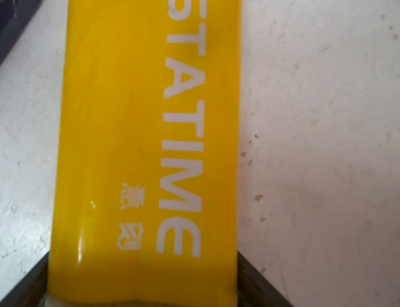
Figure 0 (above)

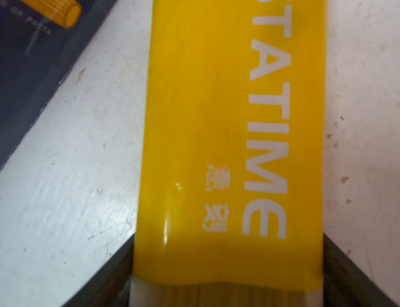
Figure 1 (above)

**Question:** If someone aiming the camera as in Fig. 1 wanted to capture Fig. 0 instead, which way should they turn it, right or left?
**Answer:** right

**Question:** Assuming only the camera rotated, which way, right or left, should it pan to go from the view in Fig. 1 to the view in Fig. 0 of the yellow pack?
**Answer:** right

